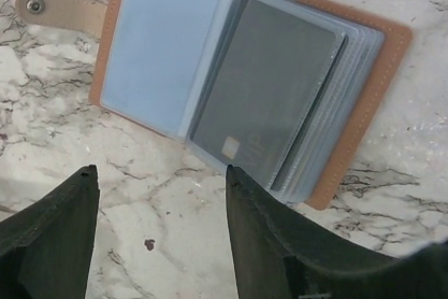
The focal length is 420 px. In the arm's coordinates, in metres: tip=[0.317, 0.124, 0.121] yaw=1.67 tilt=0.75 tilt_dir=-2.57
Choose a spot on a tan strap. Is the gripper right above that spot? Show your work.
Tan strap: at (39, 5)
Where the gripper would land: (228, 125)
Error right in the picture ≈ -0.118 m
Error up in the picture ≈ 0.065 m
Picture right, in the arm's axes = (cos(yaw), sin(yaw)) = (cos(1.67), sin(1.67)) = (-0.099, 0.995)
Picture up, in the arm's axes = (-sin(yaw), cos(yaw)) = (-0.995, -0.099)
Move = error right * picture right + error up * picture up = -0.118 * (-0.099, 0.995) + 0.065 * (-0.995, -0.099) = (-0.053, -0.124) m
Target = tip + move = (0.317, 0.124) + (-0.053, -0.124) = (0.264, 0.000) m
Distance to move = sqrt((-0.053)^2 + (-0.124)^2) = 0.135 m
Lined up (within 0.02 m)? 0.135 >= 0.02, so no
